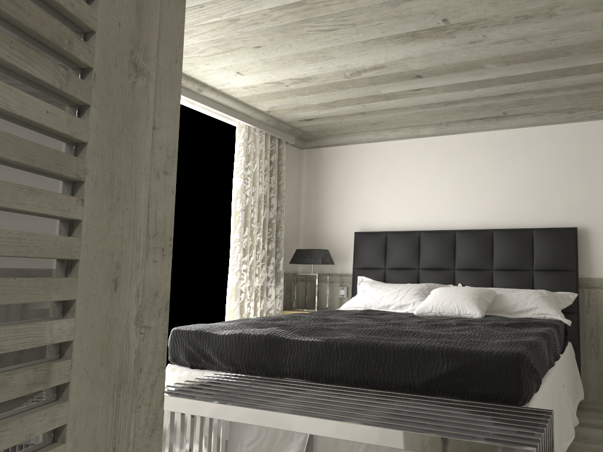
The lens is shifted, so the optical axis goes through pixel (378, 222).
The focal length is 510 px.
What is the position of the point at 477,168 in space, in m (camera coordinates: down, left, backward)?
(-0.58, -1.06, -5.54)

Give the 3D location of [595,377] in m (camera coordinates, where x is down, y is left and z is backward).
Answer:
(1.47, -2.04, -4.86)

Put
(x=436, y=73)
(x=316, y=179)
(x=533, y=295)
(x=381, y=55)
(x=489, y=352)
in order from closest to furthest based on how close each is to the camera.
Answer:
(x=489, y=352)
(x=381, y=55)
(x=436, y=73)
(x=533, y=295)
(x=316, y=179)

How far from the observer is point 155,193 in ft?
3.66

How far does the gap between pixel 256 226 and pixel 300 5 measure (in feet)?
9.02

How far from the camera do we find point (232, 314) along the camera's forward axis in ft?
16.7

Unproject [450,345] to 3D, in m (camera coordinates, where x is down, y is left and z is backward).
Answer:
(0.63, -0.37, -2.62)

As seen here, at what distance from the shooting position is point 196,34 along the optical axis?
3.60 metres

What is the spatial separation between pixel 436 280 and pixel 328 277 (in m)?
1.28

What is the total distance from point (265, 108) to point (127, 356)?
4480 mm

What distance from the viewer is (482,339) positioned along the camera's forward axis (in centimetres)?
289

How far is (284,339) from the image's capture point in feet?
9.61

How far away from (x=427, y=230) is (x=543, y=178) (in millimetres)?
1312

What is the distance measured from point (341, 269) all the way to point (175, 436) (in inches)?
140

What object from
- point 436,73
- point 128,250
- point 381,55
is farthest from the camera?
point 436,73

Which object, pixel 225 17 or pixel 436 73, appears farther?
pixel 436 73

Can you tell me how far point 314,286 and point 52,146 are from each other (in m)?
5.48

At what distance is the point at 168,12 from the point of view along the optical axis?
45.8 inches

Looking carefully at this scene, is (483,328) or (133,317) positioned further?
(483,328)

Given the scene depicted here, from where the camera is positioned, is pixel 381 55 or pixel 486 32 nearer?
pixel 486 32

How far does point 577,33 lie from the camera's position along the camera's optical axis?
349cm

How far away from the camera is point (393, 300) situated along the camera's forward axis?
16.5 feet

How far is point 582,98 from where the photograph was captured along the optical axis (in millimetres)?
4757
